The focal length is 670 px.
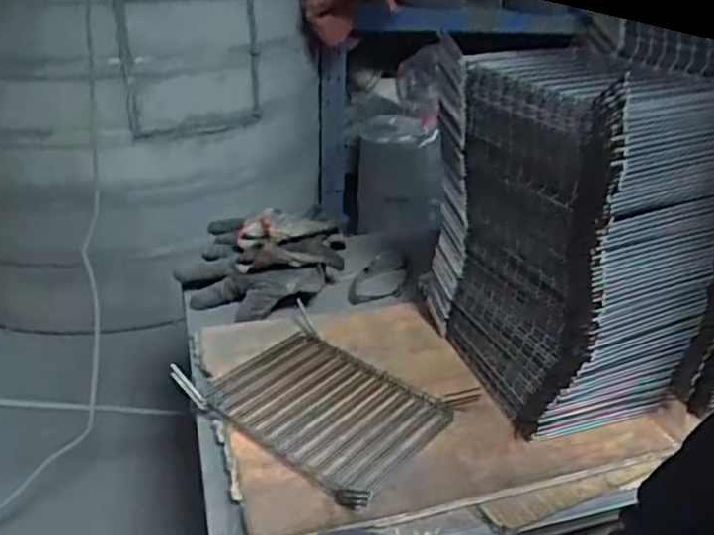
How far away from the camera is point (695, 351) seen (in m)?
0.793

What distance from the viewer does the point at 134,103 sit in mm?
1340

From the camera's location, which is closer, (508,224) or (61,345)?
(508,224)

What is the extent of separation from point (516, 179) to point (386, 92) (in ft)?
7.350

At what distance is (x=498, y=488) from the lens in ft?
2.329

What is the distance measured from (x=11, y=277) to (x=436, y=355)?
3.873ft

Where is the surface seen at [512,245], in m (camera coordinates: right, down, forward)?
(0.187, -0.027, 0.798)

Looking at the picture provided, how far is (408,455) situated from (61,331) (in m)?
1.276

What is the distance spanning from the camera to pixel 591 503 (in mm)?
708

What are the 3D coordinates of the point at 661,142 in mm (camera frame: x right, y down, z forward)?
(297, -122, 644)

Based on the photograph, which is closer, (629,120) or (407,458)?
(629,120)

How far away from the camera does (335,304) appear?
1011 millimetres

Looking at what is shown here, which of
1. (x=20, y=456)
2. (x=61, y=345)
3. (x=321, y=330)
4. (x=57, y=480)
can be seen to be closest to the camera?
(x=321, y=330)

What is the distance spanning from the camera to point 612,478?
29.07 inches

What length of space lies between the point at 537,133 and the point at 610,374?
0.286 metres

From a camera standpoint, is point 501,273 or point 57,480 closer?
point 501,273

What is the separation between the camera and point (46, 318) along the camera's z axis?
1739mm

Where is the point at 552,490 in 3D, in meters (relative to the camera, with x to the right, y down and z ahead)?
(0.214, 0.243, 0.722)

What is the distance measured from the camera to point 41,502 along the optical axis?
4.011ft

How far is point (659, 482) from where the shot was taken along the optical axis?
453mm

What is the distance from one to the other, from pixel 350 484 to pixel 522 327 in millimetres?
276

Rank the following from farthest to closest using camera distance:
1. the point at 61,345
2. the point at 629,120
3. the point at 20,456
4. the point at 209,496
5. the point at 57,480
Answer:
the point at 61,345 > the point at 20,456 > the point at 57,480 > the point at 209,496 > the point at 629,120

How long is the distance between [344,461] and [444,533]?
129mm
